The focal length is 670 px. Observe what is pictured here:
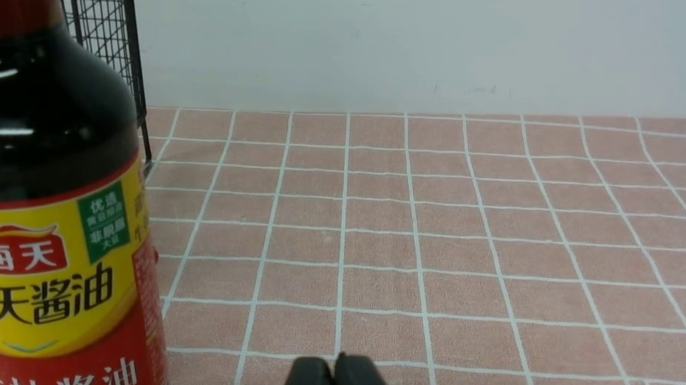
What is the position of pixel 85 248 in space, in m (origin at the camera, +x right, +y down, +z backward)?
(-0.076, 0.017, -0.195)

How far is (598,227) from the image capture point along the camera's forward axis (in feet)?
1.545

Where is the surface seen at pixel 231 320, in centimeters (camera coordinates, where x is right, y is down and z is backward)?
(-6.4, 7.3, -37.5)

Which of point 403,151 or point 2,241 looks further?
point 403,151

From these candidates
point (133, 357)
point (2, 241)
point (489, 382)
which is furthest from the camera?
point (489, 382)

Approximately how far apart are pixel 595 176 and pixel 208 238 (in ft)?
0.988

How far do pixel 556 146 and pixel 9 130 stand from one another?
1.579ft

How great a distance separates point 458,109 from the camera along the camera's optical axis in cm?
62.2

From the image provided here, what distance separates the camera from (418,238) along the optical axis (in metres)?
0.451

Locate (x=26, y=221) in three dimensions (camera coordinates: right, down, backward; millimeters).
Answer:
(-87, 8, -180)

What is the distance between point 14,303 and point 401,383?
0.205 meters

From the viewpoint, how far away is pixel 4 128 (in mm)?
171

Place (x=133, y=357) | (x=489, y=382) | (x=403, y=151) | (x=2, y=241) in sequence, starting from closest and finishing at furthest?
1. (x=2, y=241)
2. (x=133, y=357)
3. (x=489, y=382)
4. (x=403, y=151)

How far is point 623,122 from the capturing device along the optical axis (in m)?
0.613

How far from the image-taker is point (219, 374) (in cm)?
34.0

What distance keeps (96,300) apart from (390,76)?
43.9 centimetres

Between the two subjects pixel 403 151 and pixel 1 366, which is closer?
pixel 1 366

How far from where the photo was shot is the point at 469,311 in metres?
0.390

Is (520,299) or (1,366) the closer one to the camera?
(1,366)

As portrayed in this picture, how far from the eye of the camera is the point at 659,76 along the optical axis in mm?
606

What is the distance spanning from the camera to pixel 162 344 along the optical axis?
25.3cm

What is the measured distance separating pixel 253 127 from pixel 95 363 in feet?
1.269
